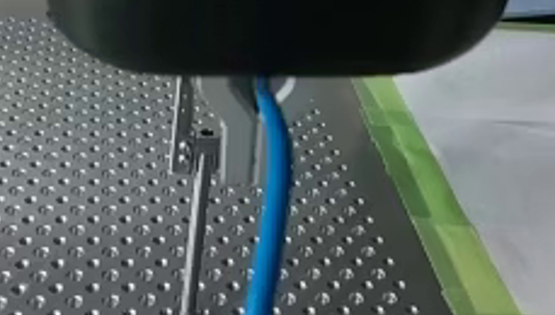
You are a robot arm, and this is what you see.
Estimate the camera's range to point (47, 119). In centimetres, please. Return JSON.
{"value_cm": 54}

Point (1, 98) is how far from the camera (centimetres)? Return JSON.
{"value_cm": 56}

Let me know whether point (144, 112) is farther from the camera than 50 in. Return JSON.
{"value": false}

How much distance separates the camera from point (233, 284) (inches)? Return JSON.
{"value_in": 17}

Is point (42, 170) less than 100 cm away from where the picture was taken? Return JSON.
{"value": true}

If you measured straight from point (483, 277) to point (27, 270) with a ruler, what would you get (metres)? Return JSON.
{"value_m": 0.27}

